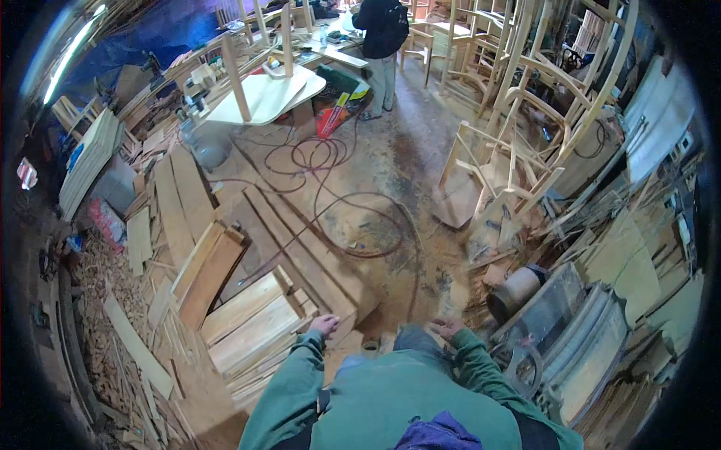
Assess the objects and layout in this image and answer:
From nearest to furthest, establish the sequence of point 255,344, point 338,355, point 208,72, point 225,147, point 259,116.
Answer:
point 255,344, point 259,116, point 338,355, point 208,72, point 225,147

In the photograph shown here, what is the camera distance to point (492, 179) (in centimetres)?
131.7

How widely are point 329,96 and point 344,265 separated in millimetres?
1230

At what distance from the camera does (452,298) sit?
51.49 inches

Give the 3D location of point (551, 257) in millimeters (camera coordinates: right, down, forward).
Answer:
(1365, 292, 1176)

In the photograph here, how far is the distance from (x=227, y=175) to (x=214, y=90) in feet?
2.28

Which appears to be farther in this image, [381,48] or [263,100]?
[381,48]

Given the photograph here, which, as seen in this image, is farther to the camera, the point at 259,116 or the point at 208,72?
the point at 208,72

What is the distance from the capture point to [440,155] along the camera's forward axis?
5.731 feet

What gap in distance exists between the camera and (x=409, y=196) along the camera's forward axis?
1632 mm

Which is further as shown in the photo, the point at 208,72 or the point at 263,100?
the point at 208,72

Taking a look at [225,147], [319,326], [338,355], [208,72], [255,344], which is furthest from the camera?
[225,147]

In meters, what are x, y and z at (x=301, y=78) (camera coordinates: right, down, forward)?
(-0.324, -0.809, 1.159)

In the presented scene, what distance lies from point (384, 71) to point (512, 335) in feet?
6.46

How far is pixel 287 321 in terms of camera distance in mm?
965

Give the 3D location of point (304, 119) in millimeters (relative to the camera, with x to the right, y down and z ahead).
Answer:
(-433, -792, 1740)

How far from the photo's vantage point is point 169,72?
190.0cm

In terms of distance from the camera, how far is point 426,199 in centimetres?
162.0

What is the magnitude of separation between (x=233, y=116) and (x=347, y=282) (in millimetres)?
1134

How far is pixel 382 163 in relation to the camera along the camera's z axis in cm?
177.3

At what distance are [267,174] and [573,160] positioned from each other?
7.891 feet

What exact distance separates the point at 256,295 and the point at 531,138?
2.92 m

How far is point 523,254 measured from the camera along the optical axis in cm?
132.6
